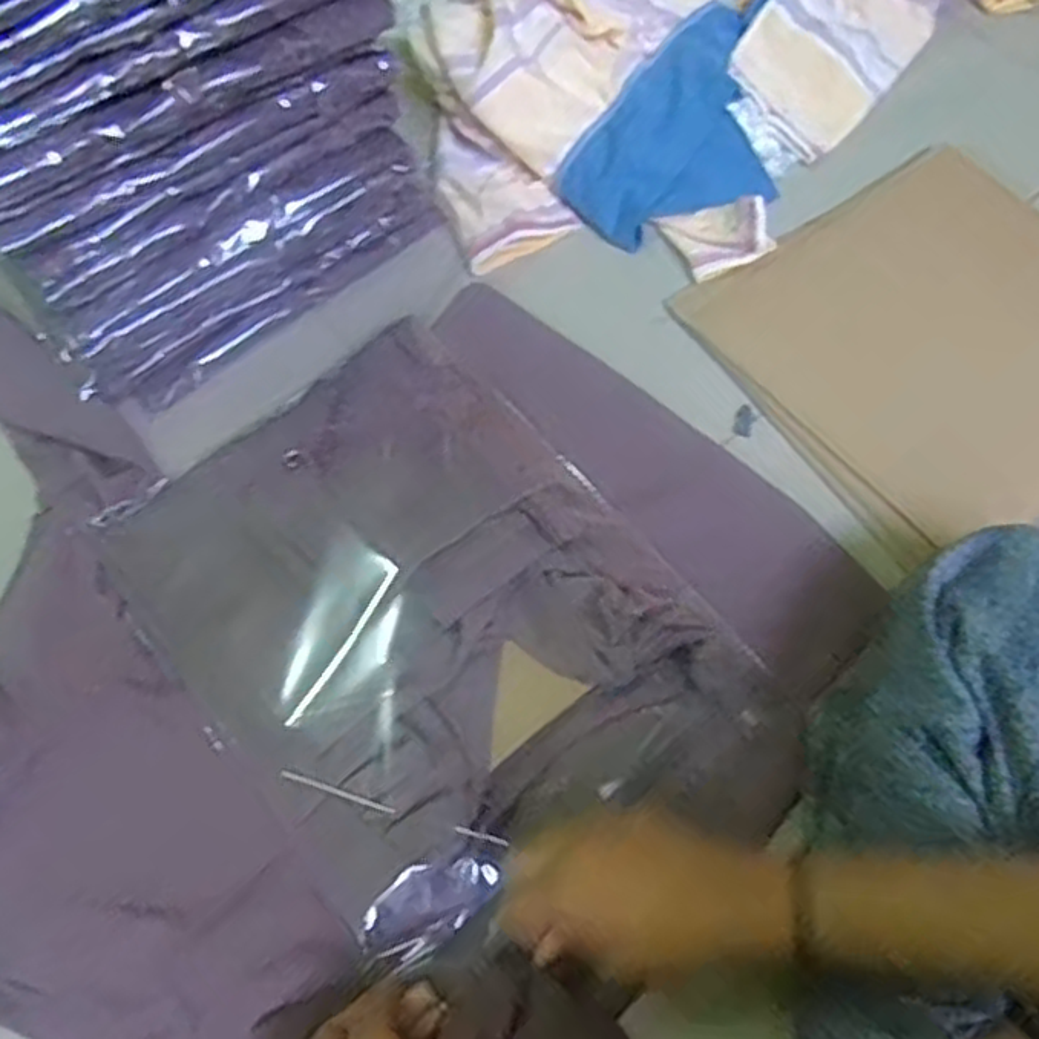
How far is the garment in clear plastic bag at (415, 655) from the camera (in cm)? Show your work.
Edges: (360, 347), (678, 799)
True span ~ 32.4 cm
Span in pixels = sqrt((678 - 360)**2 + (799 - 347)**2) = 553 px
Focal length ~ 920 px
Distance from the camera = focal length * true span / span in pixels = 920 * 32.4 / 553 = 53.9 cm
